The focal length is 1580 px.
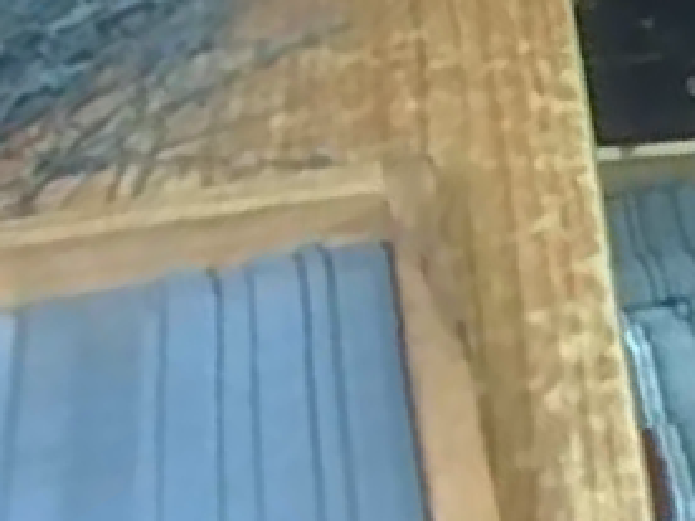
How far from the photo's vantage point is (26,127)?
0.432 meters

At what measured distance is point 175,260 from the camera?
0.374m

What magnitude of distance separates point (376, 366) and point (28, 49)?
0.164 metres

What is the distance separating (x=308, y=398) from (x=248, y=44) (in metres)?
0.138

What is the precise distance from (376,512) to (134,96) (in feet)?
0.529

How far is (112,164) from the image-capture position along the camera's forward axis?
1.368 ft

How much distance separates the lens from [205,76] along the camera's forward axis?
43.6cm

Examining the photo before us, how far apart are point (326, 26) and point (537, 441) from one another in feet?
0.536

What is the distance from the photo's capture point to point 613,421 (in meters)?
0.334

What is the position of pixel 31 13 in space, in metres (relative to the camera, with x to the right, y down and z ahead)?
(-0.090, -0.071, 0.460)

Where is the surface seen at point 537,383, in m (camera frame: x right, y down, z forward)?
(0.042, 0.027, 0.345)

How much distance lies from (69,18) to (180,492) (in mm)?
175

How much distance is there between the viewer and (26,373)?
0.365 m

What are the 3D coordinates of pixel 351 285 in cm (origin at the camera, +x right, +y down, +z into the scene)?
(0.1, 0.6, 36.6)

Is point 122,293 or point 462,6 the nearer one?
point 122,293

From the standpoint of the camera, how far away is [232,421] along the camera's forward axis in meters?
0.344

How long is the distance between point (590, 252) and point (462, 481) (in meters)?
0.089

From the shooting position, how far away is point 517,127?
16.01 inches

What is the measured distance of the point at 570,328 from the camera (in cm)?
35.5
